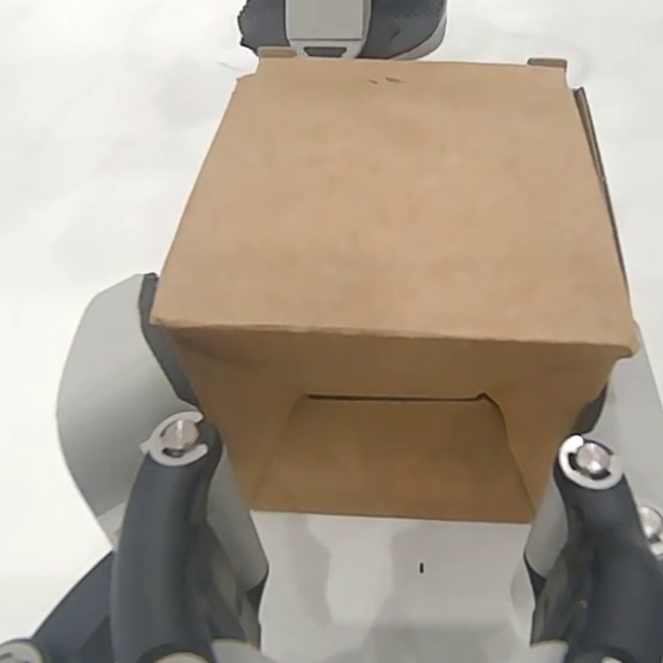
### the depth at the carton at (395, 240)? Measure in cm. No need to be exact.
Roughly 10cm

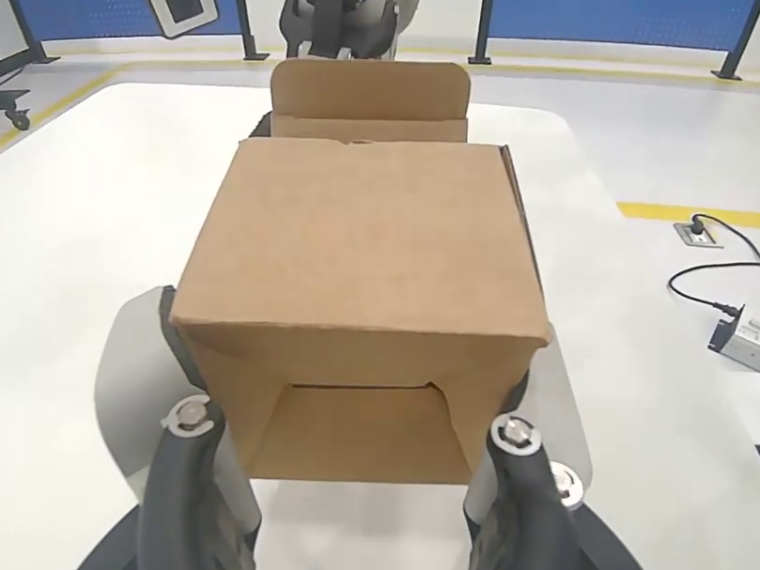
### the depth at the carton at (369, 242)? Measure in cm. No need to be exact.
Roughly 11cm

